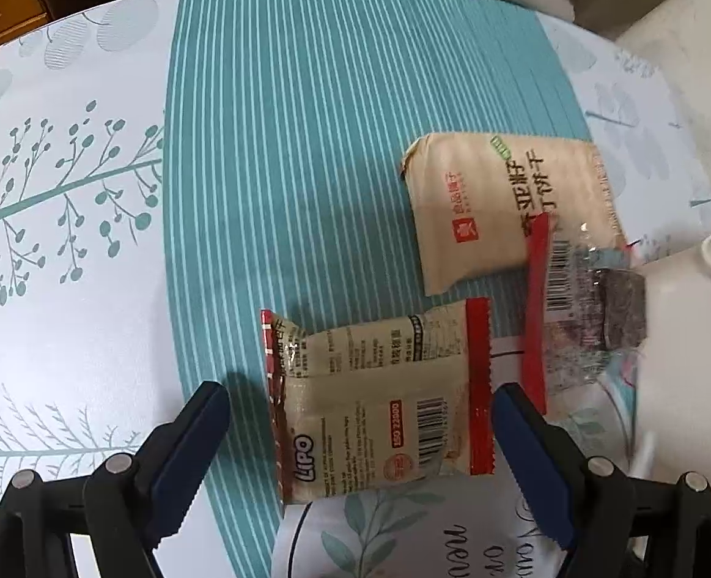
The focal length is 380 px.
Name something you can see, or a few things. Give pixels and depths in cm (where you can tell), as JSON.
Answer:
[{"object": "clear red-edged packet", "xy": [579, 314]}, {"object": "Lipo packet", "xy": [377, 399], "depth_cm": 11.7}]

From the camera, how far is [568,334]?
0.147 meters

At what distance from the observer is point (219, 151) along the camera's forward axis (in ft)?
0.427

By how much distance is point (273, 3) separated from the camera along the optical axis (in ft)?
0.474

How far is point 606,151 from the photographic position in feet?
0.612

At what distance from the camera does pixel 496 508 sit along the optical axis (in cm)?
13.8

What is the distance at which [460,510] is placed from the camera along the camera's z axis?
0.134m

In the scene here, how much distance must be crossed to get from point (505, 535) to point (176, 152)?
0.710 feet

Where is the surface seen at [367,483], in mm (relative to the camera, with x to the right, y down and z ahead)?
(4, 66, 116)

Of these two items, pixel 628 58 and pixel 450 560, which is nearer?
pixel 450 560

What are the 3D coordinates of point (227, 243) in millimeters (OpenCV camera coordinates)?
(-45, -16, 127)

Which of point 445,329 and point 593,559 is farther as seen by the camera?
point 445,329

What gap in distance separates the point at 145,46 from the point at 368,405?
0.590ft

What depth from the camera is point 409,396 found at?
0.120m

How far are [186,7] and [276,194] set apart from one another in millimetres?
118

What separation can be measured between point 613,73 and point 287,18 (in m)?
0.248

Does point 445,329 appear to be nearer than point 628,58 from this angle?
Yes

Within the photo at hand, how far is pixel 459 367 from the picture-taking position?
0.125 metres
